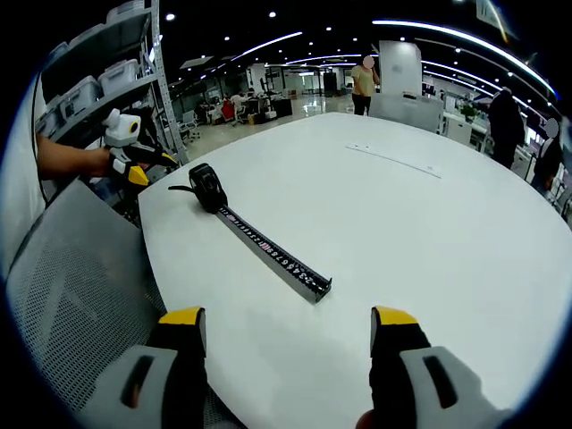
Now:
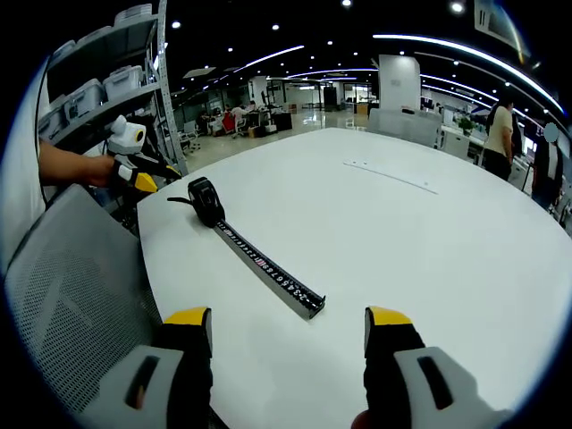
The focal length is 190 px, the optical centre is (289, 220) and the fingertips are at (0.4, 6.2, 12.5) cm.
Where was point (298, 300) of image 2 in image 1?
[304, 284]
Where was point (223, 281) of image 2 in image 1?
[227, 267]
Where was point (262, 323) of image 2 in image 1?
[267, 309]
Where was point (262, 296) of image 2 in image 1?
[266, 281]
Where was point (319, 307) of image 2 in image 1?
[325, 290]
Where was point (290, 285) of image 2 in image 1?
[296, 268]
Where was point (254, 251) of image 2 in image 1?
[258, 235]
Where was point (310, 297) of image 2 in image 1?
[316, 280]
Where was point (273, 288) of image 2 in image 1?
[278, 271]
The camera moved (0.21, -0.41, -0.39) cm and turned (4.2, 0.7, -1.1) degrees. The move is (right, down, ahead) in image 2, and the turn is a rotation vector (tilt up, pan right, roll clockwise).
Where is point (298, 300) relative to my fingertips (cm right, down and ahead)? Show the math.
In image 1: (304, 284)
Lens distortion: small
With the camera's turn undone = (304, 284) rotated by (-4.2, -0.7, 1.1) degrees = (301, 300)
Parallax in x = 301 - 298 = 3 px, too small to triangulate
Depth ≈ 19.6 cm
Right of the camera ≈ 1.1 cm
Down from the camera ≈ 8.8 cm
From the fingertips = (right, down, depth) - fingertips = (1.1, 8.8, 19.6) - (0.4, 6.2, 12.5) = (0.7, 2.6, 7.1) cm
Would the fingertips close on that exact spot? no
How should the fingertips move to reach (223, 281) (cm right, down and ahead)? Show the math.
In image 1: (227, 267)
Lens distortion: small
With the camera's turn undone = (227, 267) rotated by (-4.2, -0.7, 1.1) degrees = (222, 281)
Parallax in x = 222 - 223 = -1 px, too small to triangulate
Depth ≈ 24.1 cm
Right of the camera ≈ -9.0 cm
Down from the camera ≈ 8.5 cm
From the fingertips = (right, down, depth) - fingertips = (-9.0, 8.5, 24.1) - (0.4, 6.2, 12.5) = (-9.4, 2.3, 11.6) cm
Would the fingertips close on that exact spot? no
